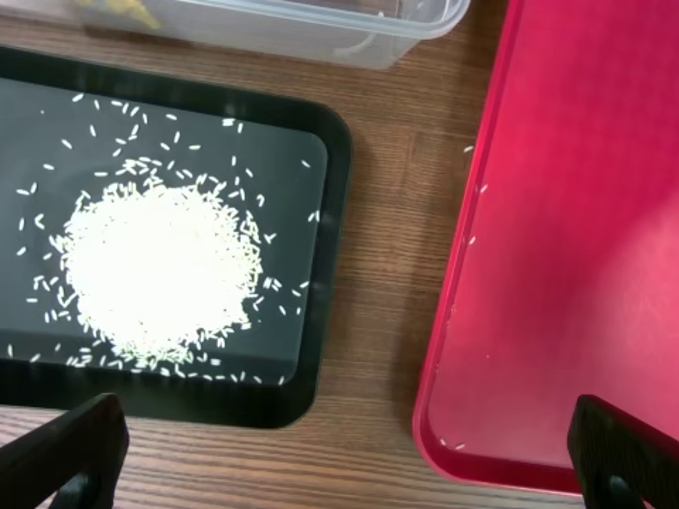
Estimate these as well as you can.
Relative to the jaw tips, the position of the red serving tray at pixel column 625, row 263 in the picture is higher.
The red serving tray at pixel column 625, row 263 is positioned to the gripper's right.
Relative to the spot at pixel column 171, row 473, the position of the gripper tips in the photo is higher.
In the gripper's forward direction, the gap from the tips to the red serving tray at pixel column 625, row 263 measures 0.220 m.
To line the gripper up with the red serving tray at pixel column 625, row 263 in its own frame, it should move 0.197 m to the right and 0.076 m down.
